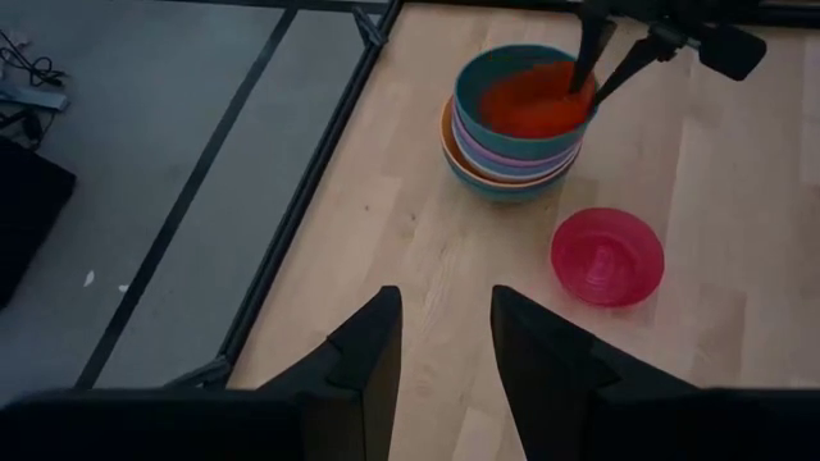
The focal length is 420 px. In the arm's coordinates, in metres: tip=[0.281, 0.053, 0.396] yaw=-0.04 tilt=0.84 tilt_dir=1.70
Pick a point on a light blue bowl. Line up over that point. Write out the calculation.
Light blue bowl: at (502, 62)
Where the gripper would land: (487, 412)
Gap right in the picture ~ 0.050 m
Gap up in the picture ~ 0.358 m
Picture right, in the arm's axes = (cos(yaw), sin(yaw)) = (cos(-0.04), sin(-0.04)) = (0.999, -0.040)
Picture up, in the arm's axes = (-sin(yaw), cos(yaw)) = (0.040, 0.999)
Move = gap right * picture right + gap up * picture up = 0.050 * (0.999, -0.040) + 0.358 * (0.040, 0.999) = (0.064, 0.356) m
Target = tip + move = (0.281, 0.053) + (0.064, 0.356) = (0.345, 0.409) m
Distance to move = sqrt(0.064**2 + 0.356**2) = 0.362 m
Already lined up (within 0.02 m)? 0.362 >= 0.02, so no
